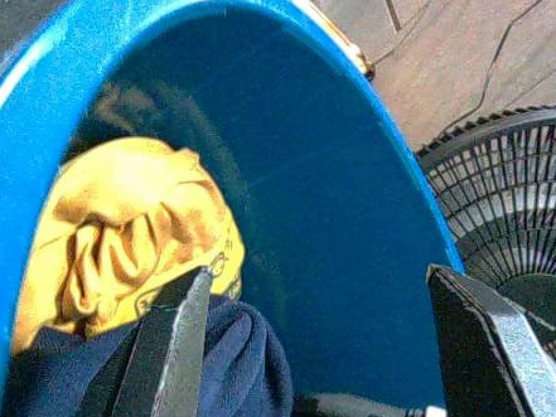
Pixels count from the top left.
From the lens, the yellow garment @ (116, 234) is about 228 mm away.
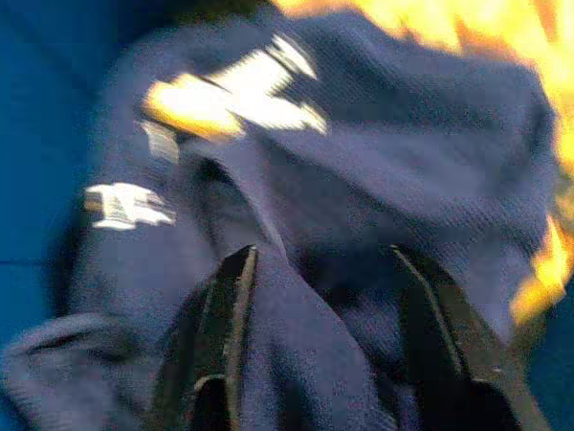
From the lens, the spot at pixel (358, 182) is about 114 mm away.
